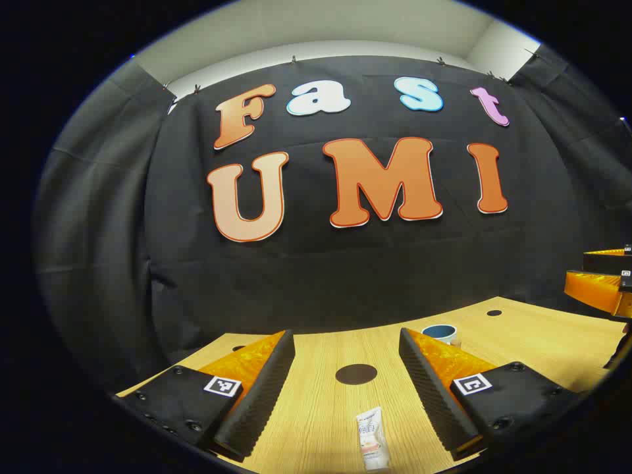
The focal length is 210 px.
In this photo, of the dark round coaster located at <356, 374> and point <309, 280>, the one closer to the camera is the dark round coaster located at <356, 374>.
Relative to the camera, point <235, 234> sits at a depth of 25.8 in.
The segment joining the dark round coaster located at <356, 374> and point <302, 262> has a length of 15.5 in.
From the camera's viewpoint, the closer of point <415, 176> and point <405, 378> is point <405, 378>.
The distance of point <432, 187> from point <235, 234> is about 26.2 in.
From where the picture was taken, point <302, 262> is about 25.1 in away.
